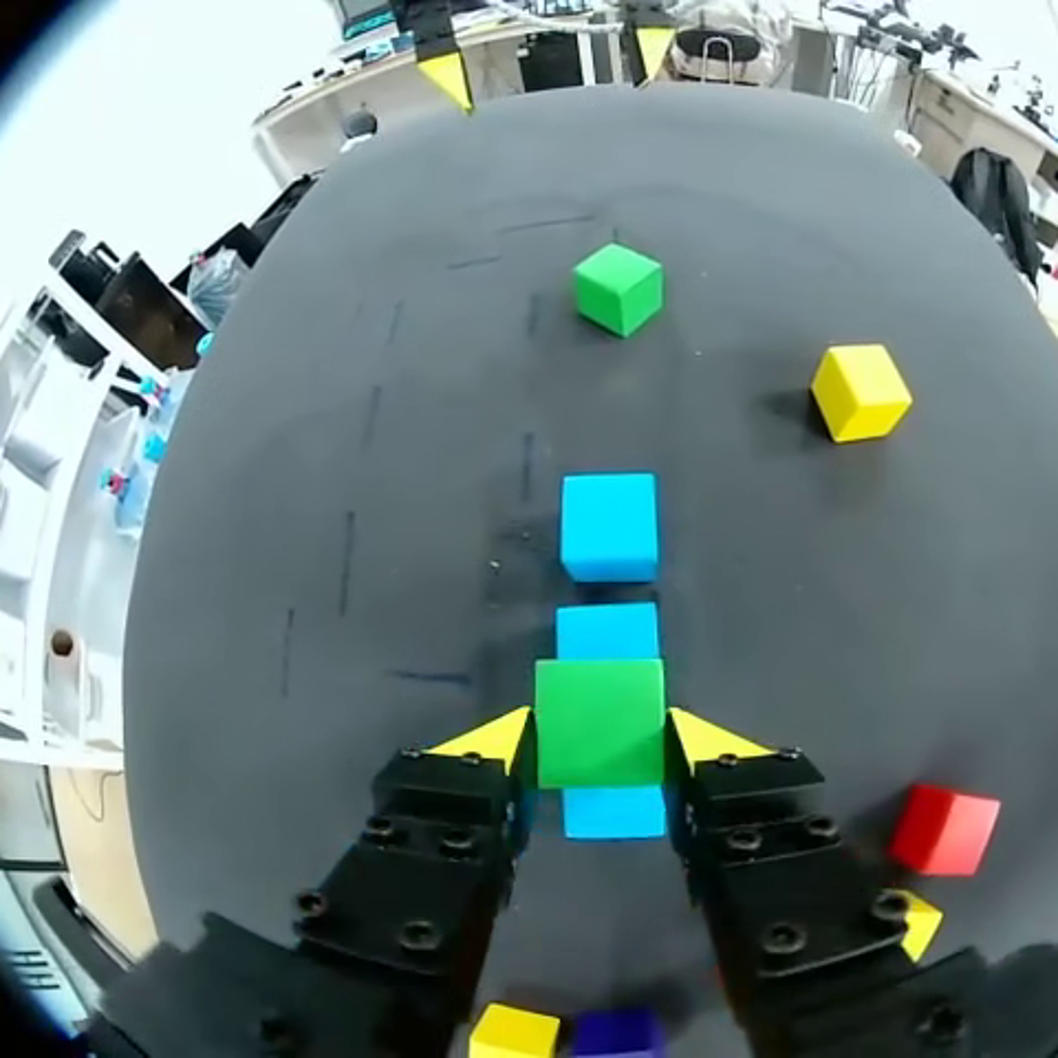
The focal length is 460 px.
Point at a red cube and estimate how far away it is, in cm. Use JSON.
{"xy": [946, 825], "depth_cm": 10.2}
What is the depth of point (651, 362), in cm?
20.2
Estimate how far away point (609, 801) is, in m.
0.119
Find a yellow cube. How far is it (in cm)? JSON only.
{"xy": [858, 386], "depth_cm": 15.5}
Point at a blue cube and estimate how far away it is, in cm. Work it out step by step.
Position in the image: (609, 545)
Endpoints: (560, 529), (655, 529)
Apparent span = 655 - 560 = 95 px
True span: about 3.0 cm
Depth = focal length * true span / apparent span = 460 * 3.0 / 95 = 14.5 cm
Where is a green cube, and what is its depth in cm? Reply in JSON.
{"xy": [600, 710], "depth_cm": 9.6}
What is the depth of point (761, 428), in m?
0.186
